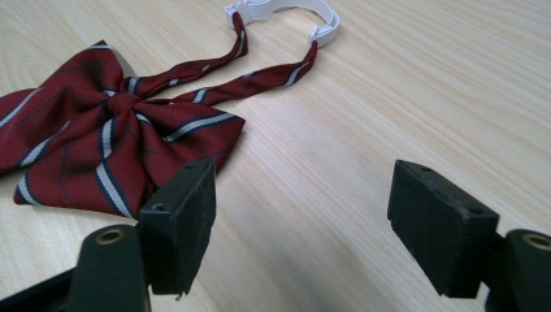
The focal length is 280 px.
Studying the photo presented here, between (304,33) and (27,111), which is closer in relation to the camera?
(27,111)

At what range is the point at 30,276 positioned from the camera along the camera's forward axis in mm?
122

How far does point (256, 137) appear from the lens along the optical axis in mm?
156

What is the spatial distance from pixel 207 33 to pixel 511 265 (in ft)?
0.666

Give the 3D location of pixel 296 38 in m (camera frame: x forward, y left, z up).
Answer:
(0.196, -0.016, 0.082)

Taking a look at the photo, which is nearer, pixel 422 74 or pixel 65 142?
pixel 65 142

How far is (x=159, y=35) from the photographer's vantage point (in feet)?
0.647

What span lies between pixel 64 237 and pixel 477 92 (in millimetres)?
240

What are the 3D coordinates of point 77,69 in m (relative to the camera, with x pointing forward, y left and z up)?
(0.170, 0.120, 0.053)

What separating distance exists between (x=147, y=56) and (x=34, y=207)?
0.360ft

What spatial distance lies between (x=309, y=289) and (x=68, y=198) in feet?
0.383

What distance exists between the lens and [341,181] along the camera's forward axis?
0.143 m

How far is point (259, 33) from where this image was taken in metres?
0.199

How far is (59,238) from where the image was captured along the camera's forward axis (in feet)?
0.428

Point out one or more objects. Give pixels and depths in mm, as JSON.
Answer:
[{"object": "red bow", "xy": [98, 142], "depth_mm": 141}]

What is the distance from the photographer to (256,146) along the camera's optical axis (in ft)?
0.503

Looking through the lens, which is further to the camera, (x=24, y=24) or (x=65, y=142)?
(x=24, y=24)

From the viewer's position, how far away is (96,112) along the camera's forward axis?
5.89 inches
